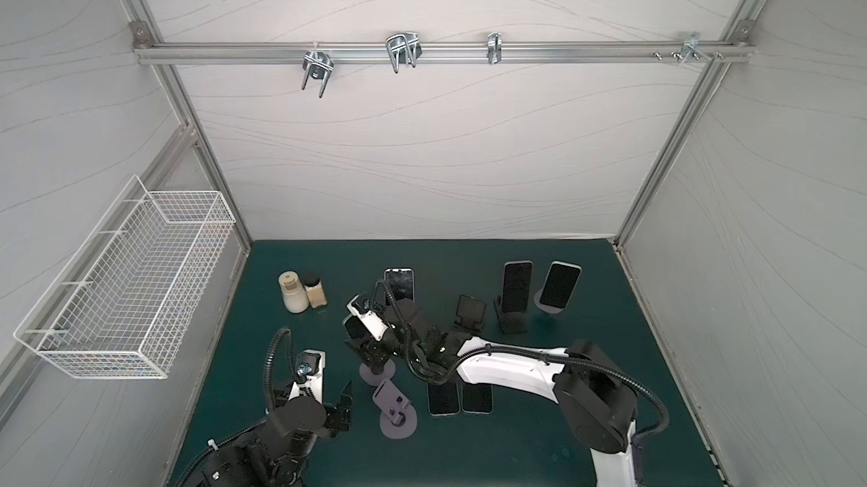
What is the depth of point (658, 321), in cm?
111.5
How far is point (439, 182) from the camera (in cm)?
112.4
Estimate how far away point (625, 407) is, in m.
0.515
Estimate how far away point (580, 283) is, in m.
0.971
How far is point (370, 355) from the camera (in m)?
0.770
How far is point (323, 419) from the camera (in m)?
0.525
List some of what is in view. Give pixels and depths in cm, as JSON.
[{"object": "phone with white frame", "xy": [560, 284], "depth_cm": 96.4}, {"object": "phone with purple frame", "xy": [513, 271], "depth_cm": 97.4}, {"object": "small brown bottle", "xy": [314, 286], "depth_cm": 101.5}, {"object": "cream plastic bottle", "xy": [296, 301], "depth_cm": 105.3}]
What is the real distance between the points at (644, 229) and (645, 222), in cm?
2.1
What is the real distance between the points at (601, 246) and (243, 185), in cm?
109.4
